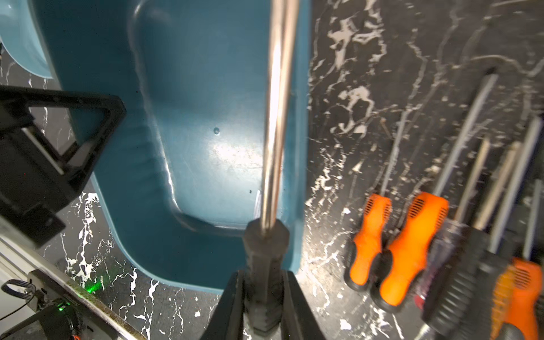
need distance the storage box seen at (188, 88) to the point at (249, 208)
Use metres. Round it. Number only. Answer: 0.13
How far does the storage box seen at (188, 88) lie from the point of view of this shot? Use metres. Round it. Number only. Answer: 0.19
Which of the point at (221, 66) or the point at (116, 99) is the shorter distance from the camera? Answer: point at (116, 99)
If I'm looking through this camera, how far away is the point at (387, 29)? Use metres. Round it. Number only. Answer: 0.16
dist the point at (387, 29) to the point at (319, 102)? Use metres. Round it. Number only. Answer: 0.08
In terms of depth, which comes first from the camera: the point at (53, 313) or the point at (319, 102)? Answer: point at (319, 102)
